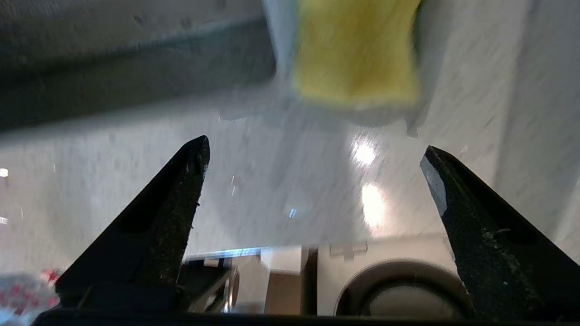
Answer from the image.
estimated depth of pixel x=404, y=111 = 122 millimetres
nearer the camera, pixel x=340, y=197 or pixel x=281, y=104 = pixel x=281, y=104
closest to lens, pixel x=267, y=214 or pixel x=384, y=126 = pixel x=384, y=126
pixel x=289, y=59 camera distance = 114 millimetres
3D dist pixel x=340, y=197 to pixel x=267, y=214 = 40 millimetres
